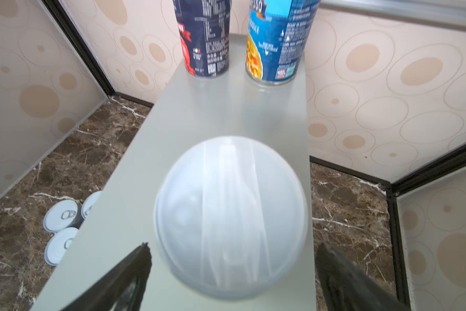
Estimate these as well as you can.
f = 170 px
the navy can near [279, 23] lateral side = right
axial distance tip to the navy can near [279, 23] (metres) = 0.177
